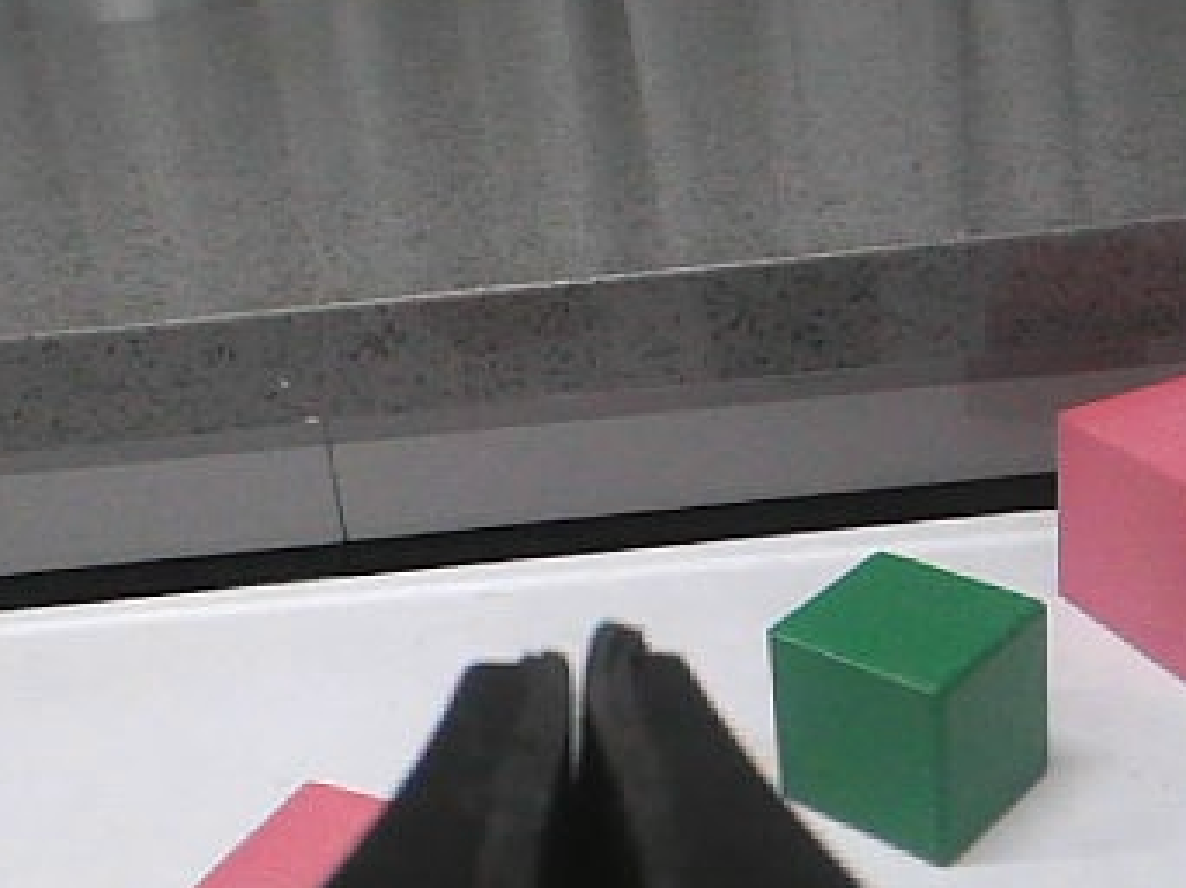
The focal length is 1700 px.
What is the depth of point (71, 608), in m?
0.57
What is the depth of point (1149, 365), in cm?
53.6
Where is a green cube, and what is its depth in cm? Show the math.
Position in the image: (910, 667)
Edges: (908, 560), (908, 848)
Span in the image = 848 - 560 = 288 px
Physical span ≈ 7.1 cm
Distance = focal length · physical span / span in the image = 1700 · 7.1 / 288 = 41.9 cm
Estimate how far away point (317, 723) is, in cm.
49.1
